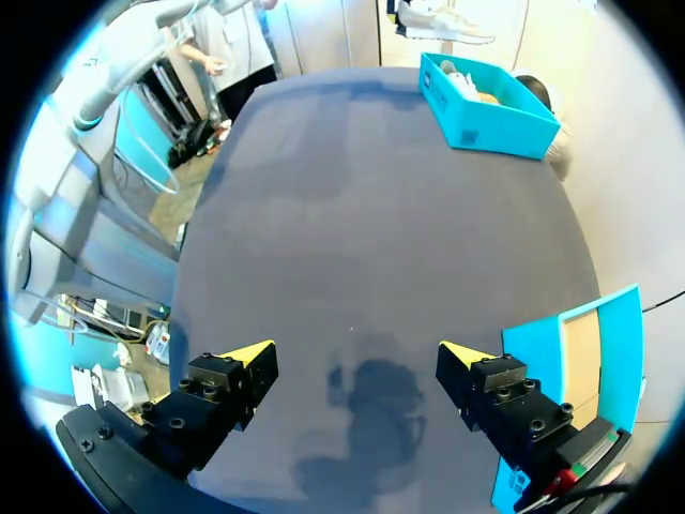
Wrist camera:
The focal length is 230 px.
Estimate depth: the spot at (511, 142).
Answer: Approximately 39.9 centimeters.
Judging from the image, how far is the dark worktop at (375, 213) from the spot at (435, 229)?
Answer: Approximately 11.0 centimeters.
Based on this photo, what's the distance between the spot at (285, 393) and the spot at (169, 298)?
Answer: Approximately 69.0 centimeters.
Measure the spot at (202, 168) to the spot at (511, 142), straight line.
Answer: Best guess: 233.7 centimeters.
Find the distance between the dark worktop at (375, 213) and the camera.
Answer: Around 39.6 centimeters.
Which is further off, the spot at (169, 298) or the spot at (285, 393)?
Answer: The farther one is the spot at (169, 298).
